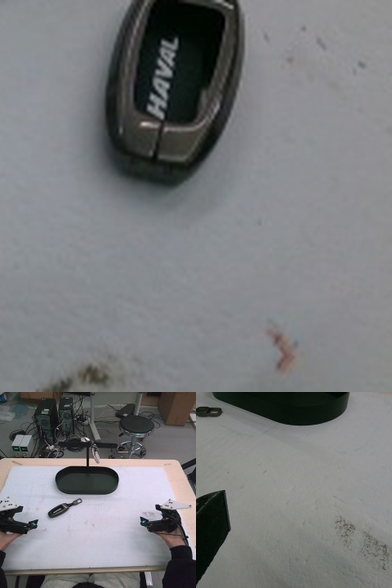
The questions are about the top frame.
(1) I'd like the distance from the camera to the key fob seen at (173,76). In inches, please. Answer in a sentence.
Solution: From the viewpoint of this photo, the key fob seen at (173,76) is 7.6 in away.
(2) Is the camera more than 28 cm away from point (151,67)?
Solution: No
